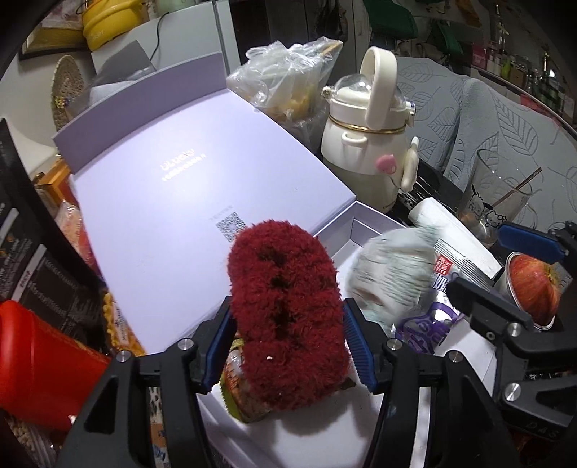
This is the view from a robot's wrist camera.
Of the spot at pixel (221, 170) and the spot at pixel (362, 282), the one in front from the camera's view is the spot at pixel (362, 282).
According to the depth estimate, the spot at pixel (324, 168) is 206 millimeters from the camera.
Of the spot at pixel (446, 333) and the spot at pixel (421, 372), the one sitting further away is the spot at pixel (446, 333).
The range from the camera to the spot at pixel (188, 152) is 183 millimeters.
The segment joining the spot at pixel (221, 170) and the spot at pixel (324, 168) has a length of 98 millimeters.
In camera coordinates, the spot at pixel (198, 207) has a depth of 167 millimeters.
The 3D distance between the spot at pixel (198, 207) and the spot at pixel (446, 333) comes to 214 millimeters.
